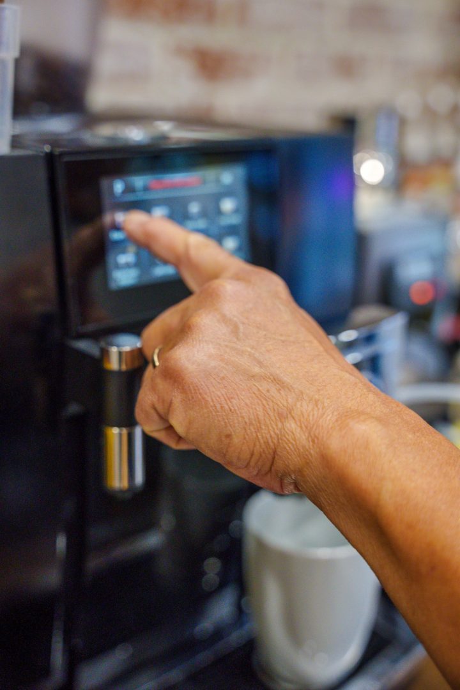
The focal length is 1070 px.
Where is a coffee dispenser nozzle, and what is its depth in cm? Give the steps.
Pixel: (121, 414)
Endpoints: (120, 333), (122, 496)
Apparent size = sqrt((122 - 120)^2 + (496 - 333)^2) = 163 px
Real size: about 11.2 cm
Depth = focal length * real size / apparent size = 1070 * 11.2 / 163 = 73.5 cm
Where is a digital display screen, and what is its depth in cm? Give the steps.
Pixel: (180, 204)
Endpoints: (105, 243), (248, 186)
Apparent size = sqrt((248 - 105)^2 + (243 - 186)^2) = 154 px
Real size: about 11.3 cm
Depth = focal length * real size / apparent size = 1070 * 11.3 / 154 = 78.5 cm
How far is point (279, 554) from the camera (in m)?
0.946
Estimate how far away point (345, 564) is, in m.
0.942
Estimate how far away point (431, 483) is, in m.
0.630
